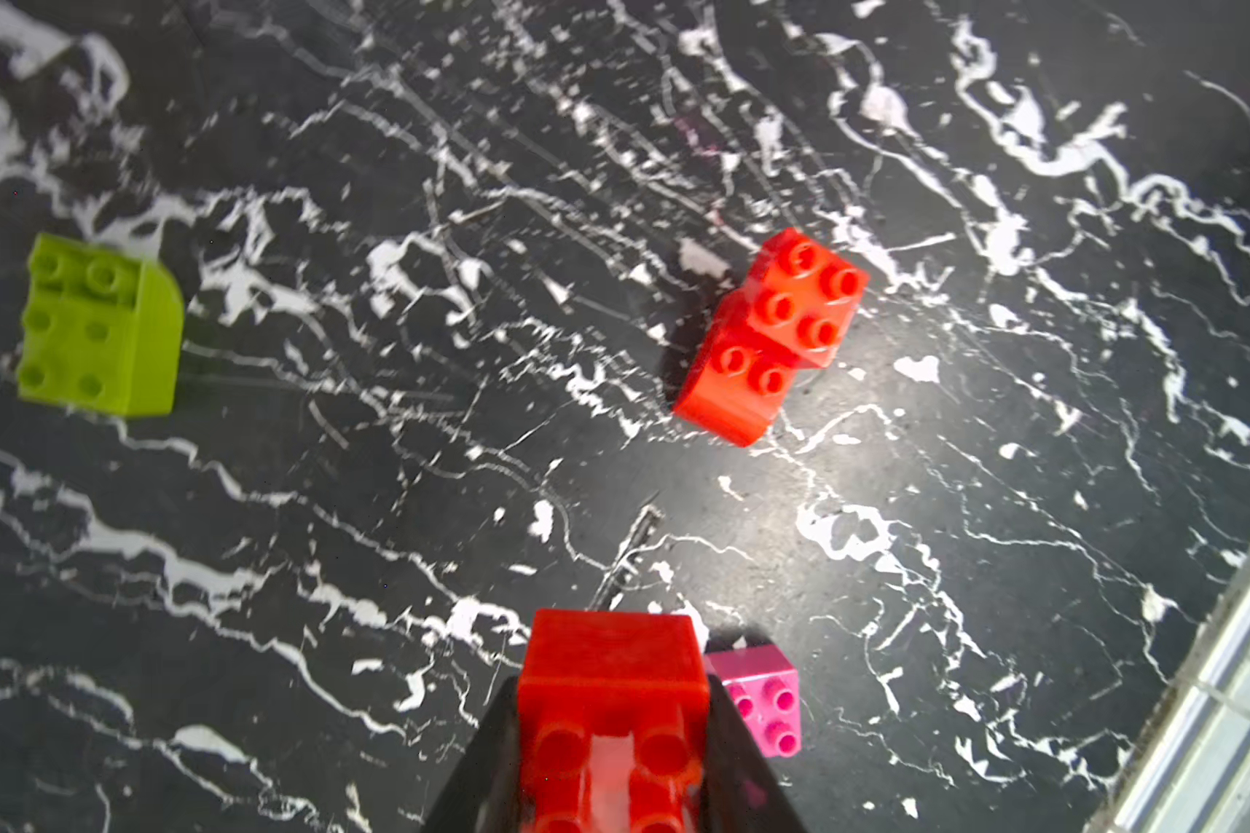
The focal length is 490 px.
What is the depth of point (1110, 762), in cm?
22.9
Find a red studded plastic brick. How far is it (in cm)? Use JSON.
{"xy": [612, 687], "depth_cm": 7.7}
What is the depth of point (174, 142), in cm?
16.9
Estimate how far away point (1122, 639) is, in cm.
22.4
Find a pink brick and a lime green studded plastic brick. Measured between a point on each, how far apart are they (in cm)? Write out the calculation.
Pink brick: pixel (757, 675), depth ≈ 18.6 cm
Lime green studded plastic brick: pixel (102, 317), depth ≈ 15.4 cm
Offset across the image ≈ 24.7 cm
Depth offset = 18.6 - 15.4 = 3.2 cm
Straight-line distance = √(offset across the image² + depth offset²) = √(24.7² + 3.2²) = 24.9 cm
